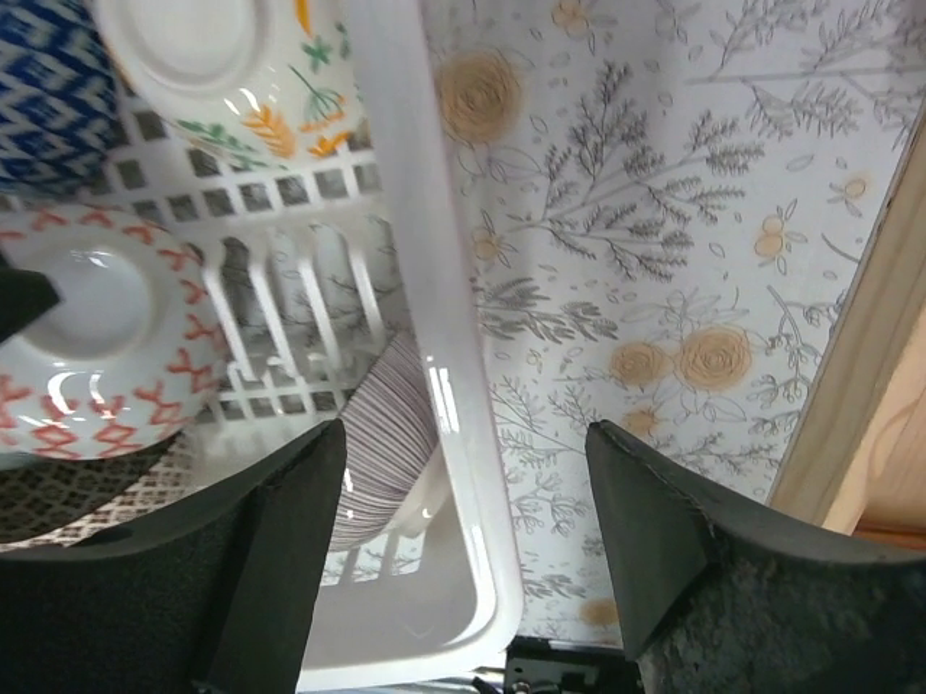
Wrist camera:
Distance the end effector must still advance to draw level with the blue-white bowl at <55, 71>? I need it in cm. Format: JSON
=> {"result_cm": 16.4}
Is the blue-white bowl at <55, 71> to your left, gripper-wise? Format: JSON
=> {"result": true}
